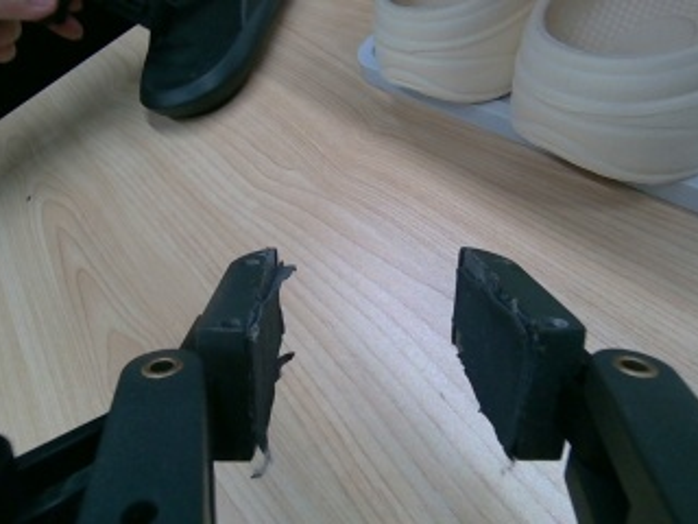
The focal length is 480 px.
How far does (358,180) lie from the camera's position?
0.818 feet

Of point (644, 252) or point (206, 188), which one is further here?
point (206, 188)

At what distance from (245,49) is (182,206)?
12.6 cm

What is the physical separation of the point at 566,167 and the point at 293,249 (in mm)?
132

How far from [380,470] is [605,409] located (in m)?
0.12

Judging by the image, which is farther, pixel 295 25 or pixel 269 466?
pixel 295 25

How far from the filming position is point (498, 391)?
85mm

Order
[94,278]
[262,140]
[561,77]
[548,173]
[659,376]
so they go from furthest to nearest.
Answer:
[262,140]
[94,278]
[548,173]
[561,77]
[659,376]

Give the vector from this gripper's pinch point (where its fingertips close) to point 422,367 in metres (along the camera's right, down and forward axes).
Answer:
(0.023, 0.034, 0.070)

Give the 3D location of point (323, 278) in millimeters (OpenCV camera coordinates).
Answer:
(-12, 8, 220)

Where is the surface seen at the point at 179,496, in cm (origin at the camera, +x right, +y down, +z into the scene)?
(-1.8, 2.4, 4.8)

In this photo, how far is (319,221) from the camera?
0.24 metres

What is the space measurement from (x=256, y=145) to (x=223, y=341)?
23.9 centimetres

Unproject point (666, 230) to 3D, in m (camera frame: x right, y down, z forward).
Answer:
(0.123, -0.012, 0.188)

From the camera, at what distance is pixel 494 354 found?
0.283 ft

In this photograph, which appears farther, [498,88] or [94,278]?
[94,278]

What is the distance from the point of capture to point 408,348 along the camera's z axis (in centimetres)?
18.9

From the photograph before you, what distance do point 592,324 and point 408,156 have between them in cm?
12.2

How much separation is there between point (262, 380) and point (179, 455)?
2.8 centimetres

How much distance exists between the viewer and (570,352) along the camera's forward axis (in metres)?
0.07

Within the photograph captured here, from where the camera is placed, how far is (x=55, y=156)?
0.36 metres

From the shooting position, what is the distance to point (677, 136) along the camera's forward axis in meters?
0.17

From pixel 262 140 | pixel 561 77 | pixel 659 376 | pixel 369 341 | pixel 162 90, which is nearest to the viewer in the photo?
pixel 659 376

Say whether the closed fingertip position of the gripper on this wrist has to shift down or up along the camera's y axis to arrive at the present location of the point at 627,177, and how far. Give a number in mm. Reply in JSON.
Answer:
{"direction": "up", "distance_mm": 38}

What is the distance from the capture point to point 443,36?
0.688 ft

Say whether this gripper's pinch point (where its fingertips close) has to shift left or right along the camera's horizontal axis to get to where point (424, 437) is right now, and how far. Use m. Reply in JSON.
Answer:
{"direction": "right", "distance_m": 0.022}

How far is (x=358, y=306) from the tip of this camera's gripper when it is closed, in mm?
94
